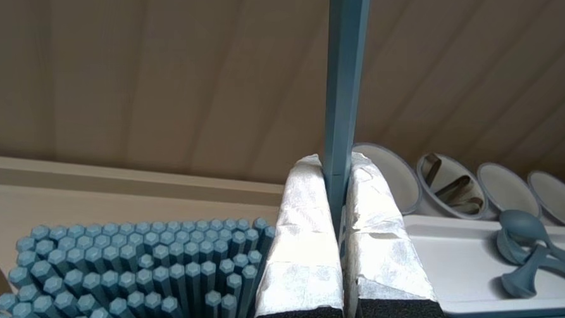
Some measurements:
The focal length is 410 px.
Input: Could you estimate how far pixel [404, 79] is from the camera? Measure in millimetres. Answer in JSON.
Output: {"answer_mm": 489}
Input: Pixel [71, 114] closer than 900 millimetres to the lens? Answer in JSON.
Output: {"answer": true}
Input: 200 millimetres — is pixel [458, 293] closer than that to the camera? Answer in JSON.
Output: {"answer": false}
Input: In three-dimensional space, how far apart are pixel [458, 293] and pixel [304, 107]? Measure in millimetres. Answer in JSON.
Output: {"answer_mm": 278}
